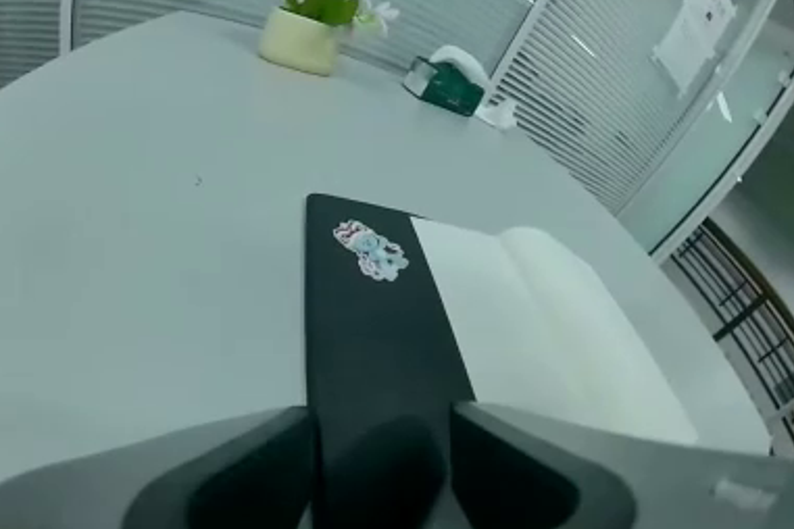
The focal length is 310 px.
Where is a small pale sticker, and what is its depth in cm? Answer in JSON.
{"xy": [367, 248], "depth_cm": 17.7}
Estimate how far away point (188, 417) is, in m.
0.09
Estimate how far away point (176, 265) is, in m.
0.13
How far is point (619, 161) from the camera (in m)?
1.06
